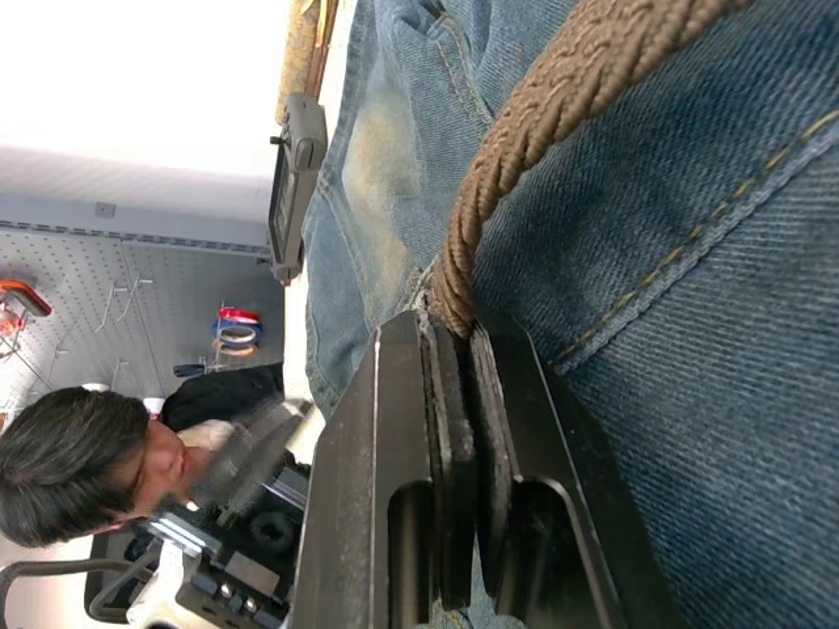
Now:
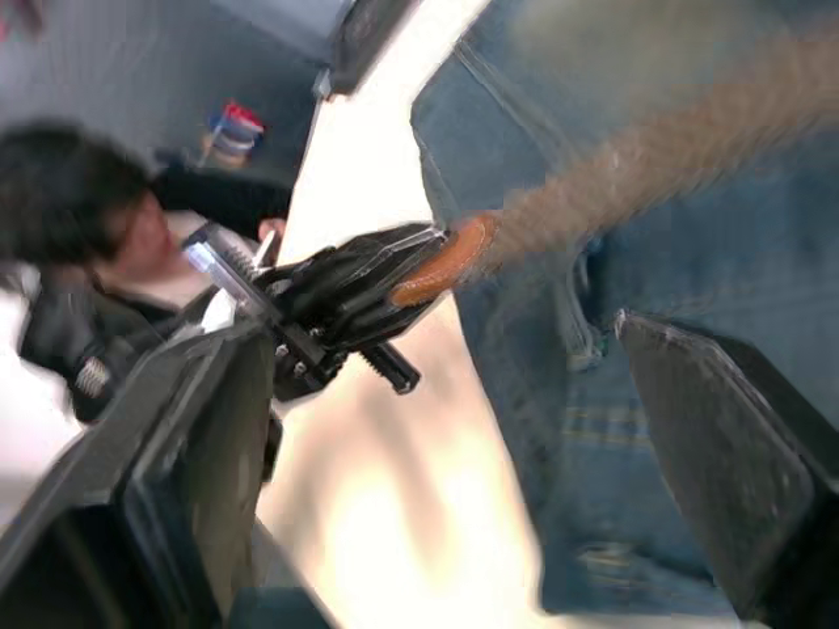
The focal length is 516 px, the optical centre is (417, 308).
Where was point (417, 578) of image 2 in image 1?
out of view
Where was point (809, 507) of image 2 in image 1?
on the gripper
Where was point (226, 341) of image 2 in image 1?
on the gripper
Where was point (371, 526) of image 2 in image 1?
out of view
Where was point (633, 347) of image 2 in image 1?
on the gripper
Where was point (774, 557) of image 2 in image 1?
on the gripper
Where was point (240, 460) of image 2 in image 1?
on the gripper
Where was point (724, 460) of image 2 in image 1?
on the gripper
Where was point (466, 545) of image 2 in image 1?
out of view
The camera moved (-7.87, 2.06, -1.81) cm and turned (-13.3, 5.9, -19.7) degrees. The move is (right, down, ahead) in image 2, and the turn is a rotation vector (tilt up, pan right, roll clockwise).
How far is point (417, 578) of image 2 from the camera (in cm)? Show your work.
In image 1: out of view, so can't triangulate
Depth ≈ 25.6 cm
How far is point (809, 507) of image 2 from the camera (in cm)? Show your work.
In image 1: it moves with the camera, so can't triangulate
Depth ≈ 5.7 cm
